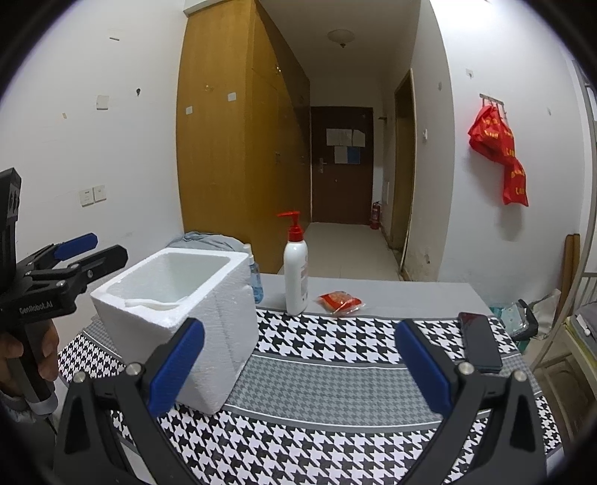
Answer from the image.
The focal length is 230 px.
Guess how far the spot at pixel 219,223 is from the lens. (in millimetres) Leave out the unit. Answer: 1569
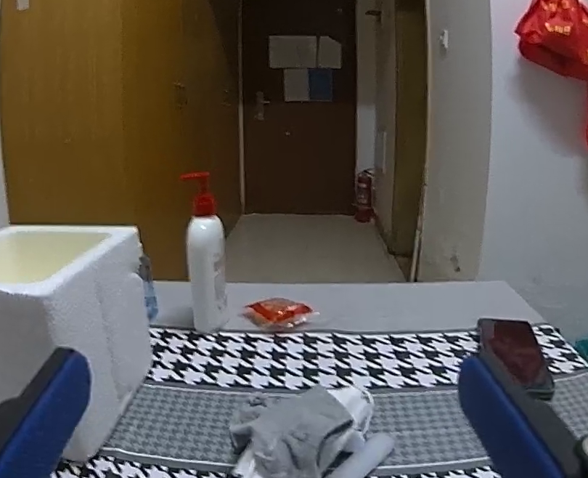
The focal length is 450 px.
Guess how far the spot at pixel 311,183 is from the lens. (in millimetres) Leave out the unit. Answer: 4102
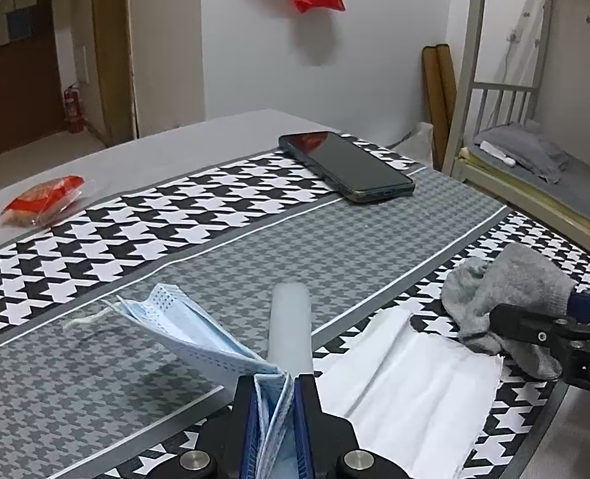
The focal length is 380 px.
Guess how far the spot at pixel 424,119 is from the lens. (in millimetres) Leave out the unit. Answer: 2235
